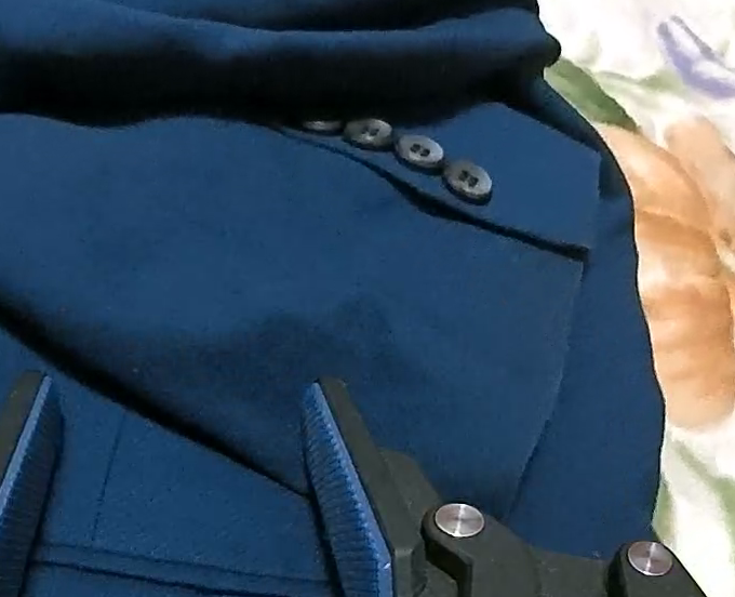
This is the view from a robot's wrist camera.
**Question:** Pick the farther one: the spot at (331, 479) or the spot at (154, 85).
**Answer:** spot at (154, 85)

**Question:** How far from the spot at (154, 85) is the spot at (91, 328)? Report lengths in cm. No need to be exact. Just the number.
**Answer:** 7

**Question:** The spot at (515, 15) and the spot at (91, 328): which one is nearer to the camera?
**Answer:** spot at (91, 328)

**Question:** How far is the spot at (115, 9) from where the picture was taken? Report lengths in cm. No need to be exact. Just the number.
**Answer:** 14

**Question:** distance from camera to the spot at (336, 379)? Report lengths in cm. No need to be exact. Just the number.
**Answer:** 12

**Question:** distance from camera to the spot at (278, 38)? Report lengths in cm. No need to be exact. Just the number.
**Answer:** 16

